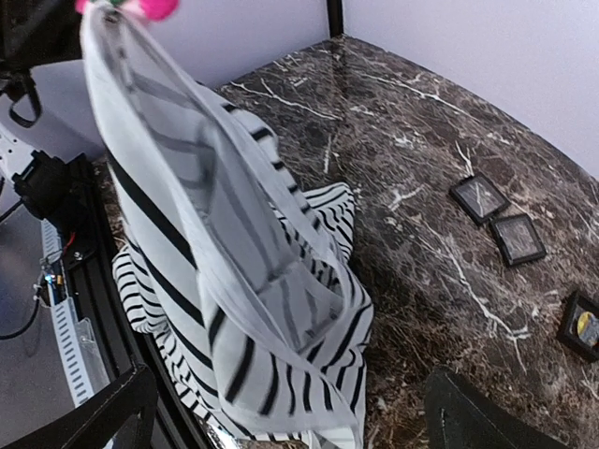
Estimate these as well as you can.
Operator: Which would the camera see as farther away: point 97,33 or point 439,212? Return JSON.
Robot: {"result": "point 439,212"}
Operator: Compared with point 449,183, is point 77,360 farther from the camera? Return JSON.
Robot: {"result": false}
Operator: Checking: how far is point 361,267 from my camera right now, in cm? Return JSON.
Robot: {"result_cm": 37.2}
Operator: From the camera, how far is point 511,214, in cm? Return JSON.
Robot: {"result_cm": 38.0}
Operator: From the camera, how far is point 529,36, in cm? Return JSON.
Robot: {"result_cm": 37.7}
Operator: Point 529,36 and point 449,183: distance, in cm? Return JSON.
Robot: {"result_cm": 32.1}
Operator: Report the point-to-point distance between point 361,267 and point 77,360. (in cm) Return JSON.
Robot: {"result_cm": 39.4}
